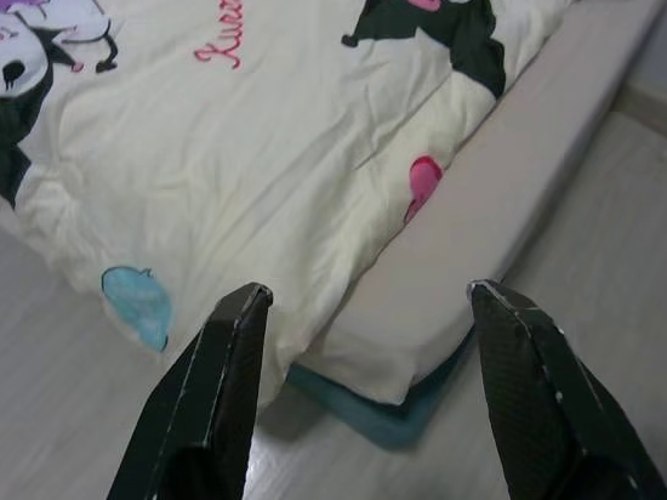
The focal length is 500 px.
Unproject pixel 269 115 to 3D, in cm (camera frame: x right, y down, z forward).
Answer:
(-5.4, -11.3, 41.9)

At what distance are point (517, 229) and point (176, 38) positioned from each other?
1.169ft

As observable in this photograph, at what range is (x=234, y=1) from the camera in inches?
18.98

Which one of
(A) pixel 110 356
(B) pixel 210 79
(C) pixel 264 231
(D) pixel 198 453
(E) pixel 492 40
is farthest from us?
(A) pixel 110 356

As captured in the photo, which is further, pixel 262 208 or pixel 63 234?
pixel 63 234

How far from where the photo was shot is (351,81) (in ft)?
1.452

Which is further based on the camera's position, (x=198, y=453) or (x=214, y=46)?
(x=214, y=46)

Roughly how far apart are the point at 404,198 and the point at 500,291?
1.087ft

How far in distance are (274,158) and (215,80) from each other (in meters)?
0.097

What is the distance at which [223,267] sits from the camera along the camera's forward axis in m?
0.380

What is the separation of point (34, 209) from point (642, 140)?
1.079 metres

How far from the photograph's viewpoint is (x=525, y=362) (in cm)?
8.3

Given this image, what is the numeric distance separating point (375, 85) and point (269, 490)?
1.771 ft

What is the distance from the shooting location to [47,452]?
0.685m

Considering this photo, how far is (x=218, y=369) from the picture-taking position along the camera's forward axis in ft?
0.255

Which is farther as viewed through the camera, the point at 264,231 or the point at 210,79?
the point at 210,79

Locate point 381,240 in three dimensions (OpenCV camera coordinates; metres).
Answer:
(0.040, -0.007, 0.414)

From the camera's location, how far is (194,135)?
410 mm

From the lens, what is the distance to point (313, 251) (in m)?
0.389

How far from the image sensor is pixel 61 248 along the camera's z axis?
0.461 m

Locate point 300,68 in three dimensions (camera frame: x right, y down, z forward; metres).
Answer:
(-0.030, -0.162, 0.444)

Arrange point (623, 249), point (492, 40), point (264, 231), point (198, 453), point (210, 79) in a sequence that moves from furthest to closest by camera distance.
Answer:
point (623, 249)
point (492, 40)
point (210, 79)
point (264, 231)
point (198, 453)
